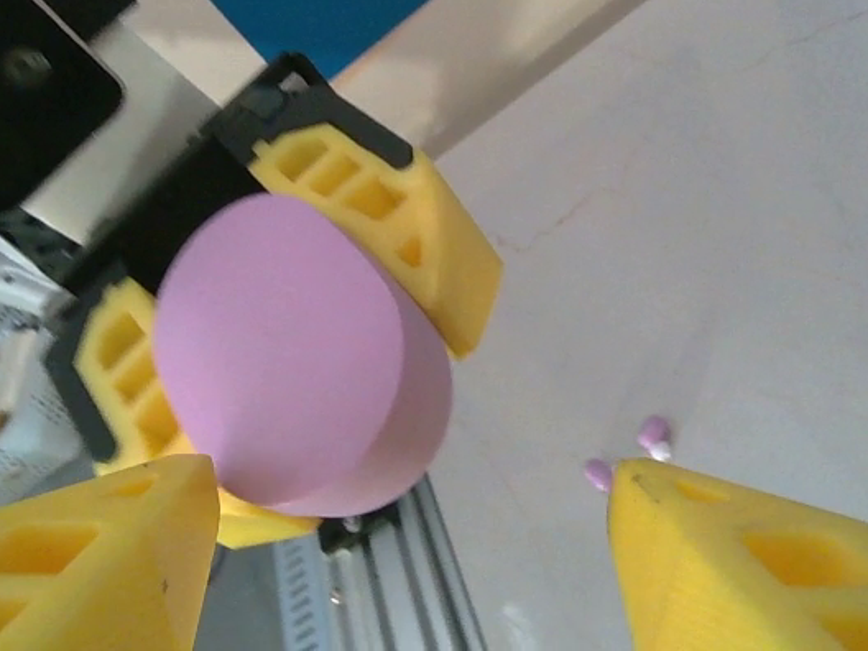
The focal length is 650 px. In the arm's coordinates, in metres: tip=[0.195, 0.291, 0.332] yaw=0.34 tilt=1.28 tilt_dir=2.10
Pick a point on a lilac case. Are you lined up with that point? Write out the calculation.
Lilac case: at (295, 357)
Where the gripper would land if lowered straight down: (413, 488)
Offset right in the image ≈ -0.009 m
Offset up in the image ≈ 0.016 m
Image right, in the arm's axes = (cos(yaw), sin(yaw)) = (cos(0.34), sin(0.34)) = (0.943, 0.333)
Image up, in the arm's axes = (-sin(yaw), cos(yaw)) = (-0.333, 0.943)
Move = offset right × image right + offset up × image up = -0.009 × (0.943, 0.333) + 0.016 × (-0.333, 0.943) = (-0.014, 0.012) m
Goal = tip + move = (0.195, 0.291) + (-0.014, 0.012) = (0.181, 0.303) m
Distance to move = √((-0.014)² + 0.012²) = 0.018 m
Lined up (within 0.02 m)? 0.018 < 0.02, so yes
